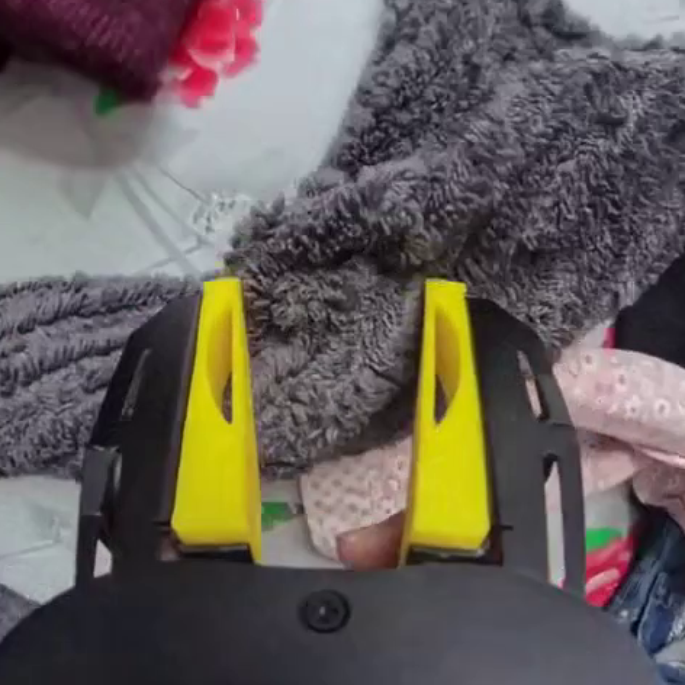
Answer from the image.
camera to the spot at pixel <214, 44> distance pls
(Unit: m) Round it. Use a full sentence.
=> In camera coordinates, the spot at pixel <214, 44> has a depth of 0.15 m.
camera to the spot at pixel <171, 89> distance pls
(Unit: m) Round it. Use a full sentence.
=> In camera coordinates, the spot at pixel <171, 89> has a depth of 0.15 m.
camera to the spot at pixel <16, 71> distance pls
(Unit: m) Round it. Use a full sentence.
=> In camera coordinates, the spot at pixel <16, 71> has a depth of 0.13 m.
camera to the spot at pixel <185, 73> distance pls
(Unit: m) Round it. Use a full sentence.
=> In camera coordinates, the spot at pixel <185, 73> has a depth of 0.15 m.
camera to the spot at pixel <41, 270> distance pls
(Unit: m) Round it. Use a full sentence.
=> In camera coordinates, the spot at pixel <41, 270> has a depth of 0.16 m.
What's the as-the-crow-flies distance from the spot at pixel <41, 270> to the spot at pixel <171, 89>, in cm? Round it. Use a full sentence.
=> A straight line from the spot at pixel <41, 270> to the spot at pixel <171, 89> would be 11 cm long.
